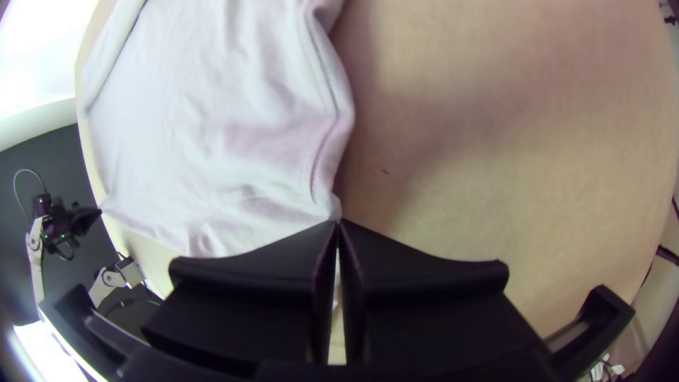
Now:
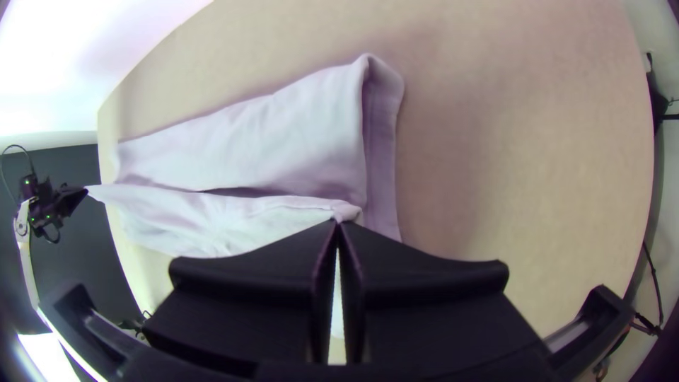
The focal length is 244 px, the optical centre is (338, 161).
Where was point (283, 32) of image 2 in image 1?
out of view
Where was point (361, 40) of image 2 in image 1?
out of view
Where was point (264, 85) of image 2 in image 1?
out of view
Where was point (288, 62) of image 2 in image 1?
out of view
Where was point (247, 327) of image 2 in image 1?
on the gripper
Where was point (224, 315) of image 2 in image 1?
on the gripper
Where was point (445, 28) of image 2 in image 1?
out of view
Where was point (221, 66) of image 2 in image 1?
out of view
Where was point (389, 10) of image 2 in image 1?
out of view
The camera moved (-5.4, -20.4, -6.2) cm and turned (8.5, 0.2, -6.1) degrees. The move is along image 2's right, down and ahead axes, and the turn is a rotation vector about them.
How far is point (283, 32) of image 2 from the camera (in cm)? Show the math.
Same point in image 1: out of view, so can't triangulate
Depth by eye ≈ 20.6 cm
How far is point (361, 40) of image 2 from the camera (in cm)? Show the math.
Same point in image 1: out of view, so can't triangulate
Depth by eye ≈ 18.1 cm
